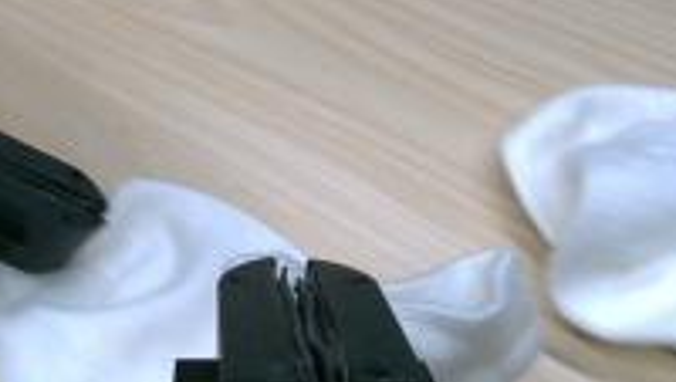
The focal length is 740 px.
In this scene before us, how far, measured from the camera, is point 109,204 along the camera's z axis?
0.196 metres

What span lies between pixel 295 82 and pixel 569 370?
0.388ft

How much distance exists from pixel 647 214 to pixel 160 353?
11.5 centimetres

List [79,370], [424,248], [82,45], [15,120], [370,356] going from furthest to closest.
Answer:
[82,45] → [15,120] → [424,248] → [79,370] → [370,356]

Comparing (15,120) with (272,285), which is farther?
(15,120)

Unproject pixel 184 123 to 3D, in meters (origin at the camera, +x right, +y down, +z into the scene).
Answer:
(-0.048, -0.021, 0.227)

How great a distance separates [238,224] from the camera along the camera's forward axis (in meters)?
0.192

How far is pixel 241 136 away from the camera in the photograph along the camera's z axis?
0.731 feet

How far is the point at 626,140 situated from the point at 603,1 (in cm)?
8.7

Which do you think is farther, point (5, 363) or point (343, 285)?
point (5, 363)

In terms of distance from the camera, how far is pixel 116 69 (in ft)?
0.797

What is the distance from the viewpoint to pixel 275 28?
25.5 centimetres

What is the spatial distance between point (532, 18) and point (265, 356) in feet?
0.681

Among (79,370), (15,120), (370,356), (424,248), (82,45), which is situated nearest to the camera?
(370,356)

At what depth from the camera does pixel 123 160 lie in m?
0.216

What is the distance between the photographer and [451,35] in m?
0.252

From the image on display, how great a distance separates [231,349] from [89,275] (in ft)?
0.388

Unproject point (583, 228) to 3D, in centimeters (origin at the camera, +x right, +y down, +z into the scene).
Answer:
(5.3, 0.9, 17.2)

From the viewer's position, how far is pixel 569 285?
0.174 meters

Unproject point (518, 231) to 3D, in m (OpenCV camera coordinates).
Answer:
(0.046, 0.011, 0.202)

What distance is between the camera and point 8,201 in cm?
16.4

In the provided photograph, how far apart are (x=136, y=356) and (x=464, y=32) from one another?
15.1 cm

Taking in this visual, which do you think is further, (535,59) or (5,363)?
(535,59)
